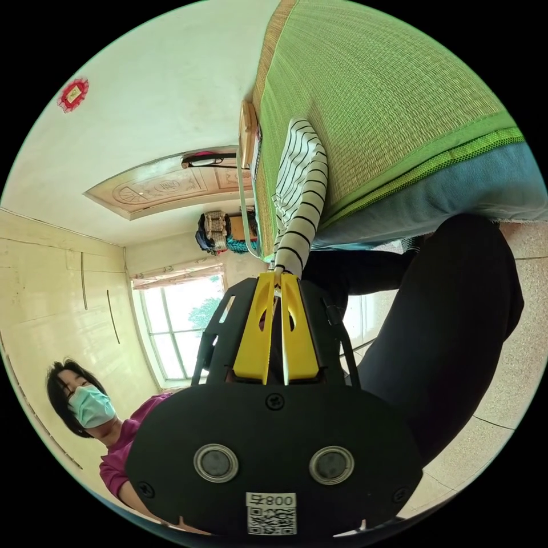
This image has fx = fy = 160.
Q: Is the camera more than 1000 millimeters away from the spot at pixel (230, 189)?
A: yep
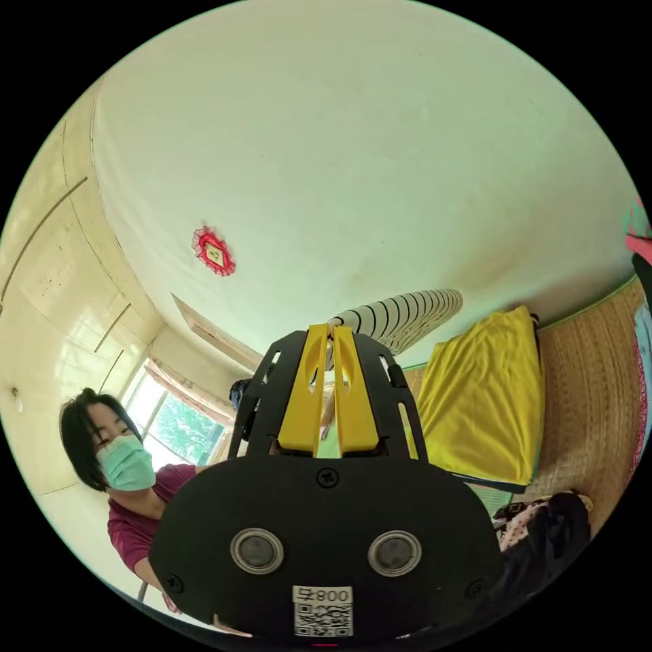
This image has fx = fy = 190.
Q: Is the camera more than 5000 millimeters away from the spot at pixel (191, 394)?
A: nope
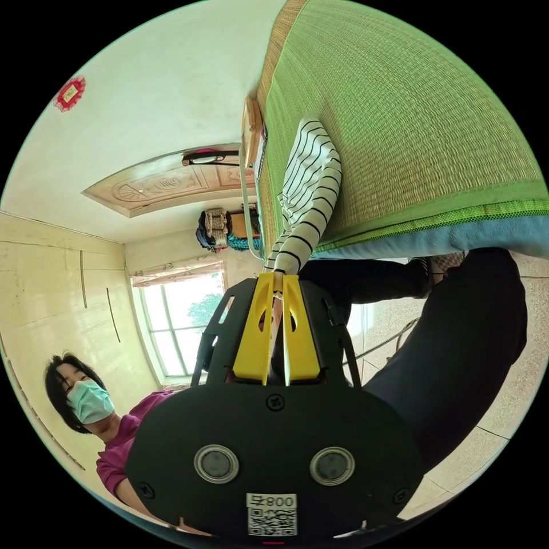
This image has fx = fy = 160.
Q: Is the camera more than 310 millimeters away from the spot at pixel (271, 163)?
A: yep
